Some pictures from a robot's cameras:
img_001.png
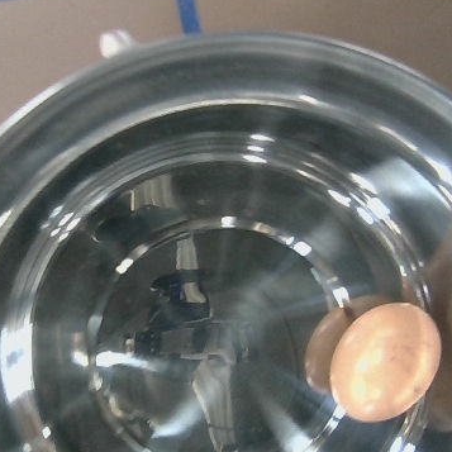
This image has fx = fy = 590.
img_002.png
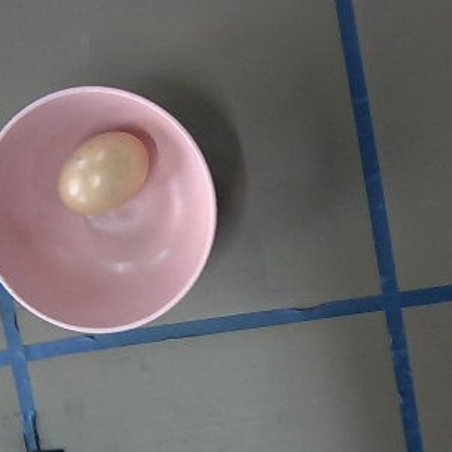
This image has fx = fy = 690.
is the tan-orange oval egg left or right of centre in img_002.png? left
